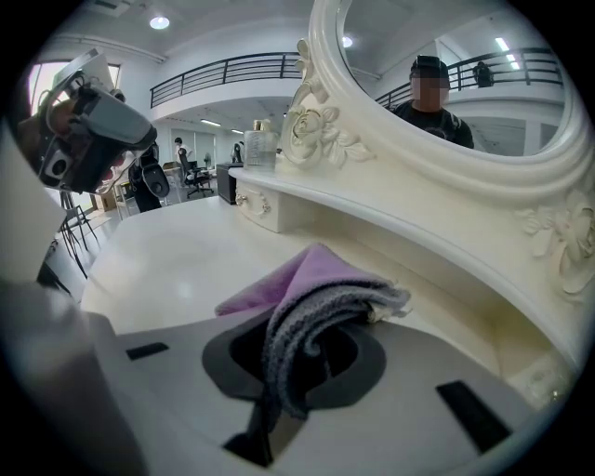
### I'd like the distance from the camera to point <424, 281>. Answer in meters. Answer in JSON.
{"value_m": 0.161}

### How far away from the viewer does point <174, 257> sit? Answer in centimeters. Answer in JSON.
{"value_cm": 15.5}

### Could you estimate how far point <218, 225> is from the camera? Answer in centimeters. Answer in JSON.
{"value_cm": 24.2}

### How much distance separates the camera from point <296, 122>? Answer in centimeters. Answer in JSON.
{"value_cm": 25.3}

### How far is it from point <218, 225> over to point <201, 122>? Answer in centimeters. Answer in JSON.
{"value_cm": 543.8}

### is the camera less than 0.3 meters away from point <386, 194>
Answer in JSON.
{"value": true}

